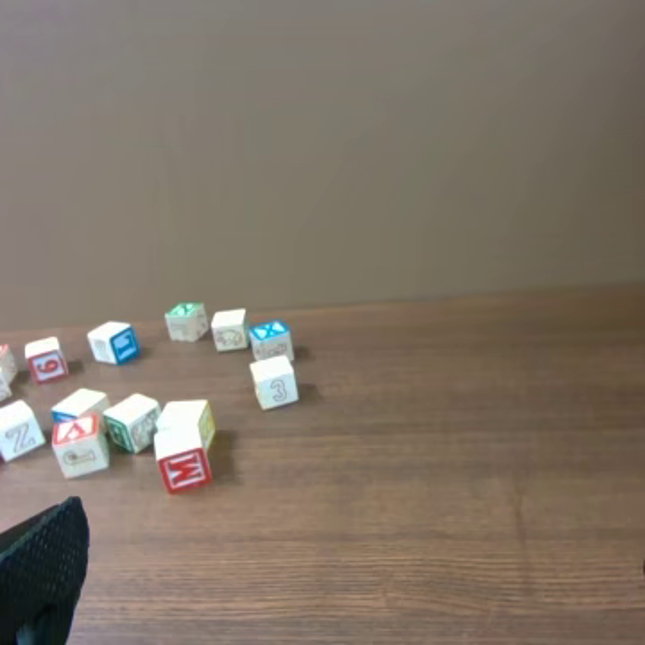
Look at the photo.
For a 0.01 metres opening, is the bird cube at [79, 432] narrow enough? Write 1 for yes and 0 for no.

0

